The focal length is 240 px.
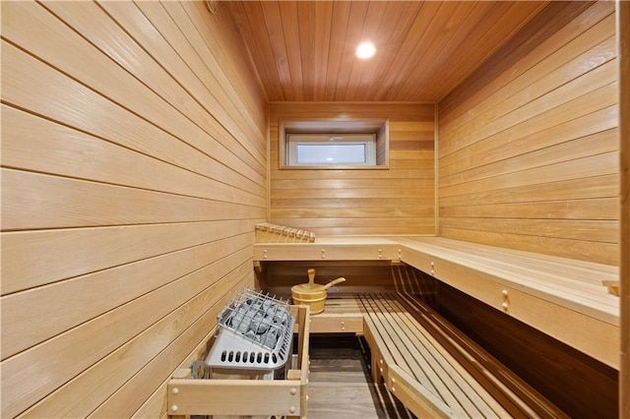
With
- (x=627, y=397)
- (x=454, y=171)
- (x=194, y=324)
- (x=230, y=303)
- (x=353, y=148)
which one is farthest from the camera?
(x=353, y=148)

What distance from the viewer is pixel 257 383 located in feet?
2.53

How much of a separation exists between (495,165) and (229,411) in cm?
195

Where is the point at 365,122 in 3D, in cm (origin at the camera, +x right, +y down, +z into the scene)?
(51, -87, 246)

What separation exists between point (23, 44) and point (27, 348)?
0.49 meters

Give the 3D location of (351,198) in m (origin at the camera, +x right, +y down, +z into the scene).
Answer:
(0.36, -0.11, 2.39)

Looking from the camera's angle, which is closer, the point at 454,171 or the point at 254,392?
the point at 254,392

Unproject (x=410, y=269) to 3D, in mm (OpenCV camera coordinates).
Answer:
(945, 596, 2408)

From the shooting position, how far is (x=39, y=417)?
0.41 meters

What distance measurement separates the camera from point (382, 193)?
7.87ft

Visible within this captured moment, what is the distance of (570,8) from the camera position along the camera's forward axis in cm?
118

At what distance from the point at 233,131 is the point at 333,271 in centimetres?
158

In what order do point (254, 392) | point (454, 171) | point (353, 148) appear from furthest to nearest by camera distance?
point (353, 148) > point (454, 171) > point (254, 392)

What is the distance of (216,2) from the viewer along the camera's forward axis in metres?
1.09

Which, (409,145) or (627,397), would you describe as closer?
(627,397)

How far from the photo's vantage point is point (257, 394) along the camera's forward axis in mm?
773

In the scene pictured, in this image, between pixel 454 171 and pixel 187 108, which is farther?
pixel 454 171

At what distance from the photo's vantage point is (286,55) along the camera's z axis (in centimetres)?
169

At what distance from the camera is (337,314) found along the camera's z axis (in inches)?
73.9

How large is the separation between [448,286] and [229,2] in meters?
2.58

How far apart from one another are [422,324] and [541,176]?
1.18 metres

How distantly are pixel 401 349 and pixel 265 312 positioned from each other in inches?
32.4

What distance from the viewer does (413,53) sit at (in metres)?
1.68
